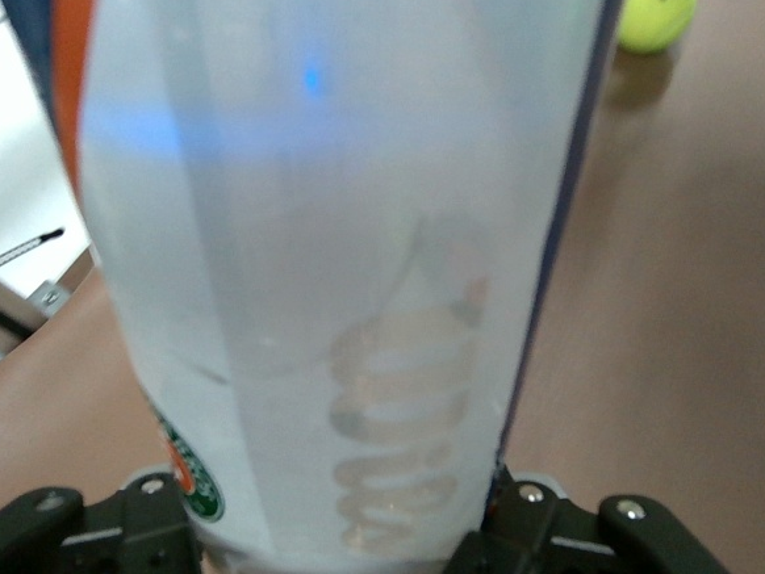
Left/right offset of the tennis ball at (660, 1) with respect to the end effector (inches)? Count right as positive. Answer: 9.2
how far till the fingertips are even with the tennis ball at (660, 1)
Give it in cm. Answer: 26.8
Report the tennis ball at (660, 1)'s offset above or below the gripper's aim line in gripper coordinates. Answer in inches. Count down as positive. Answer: -9.9
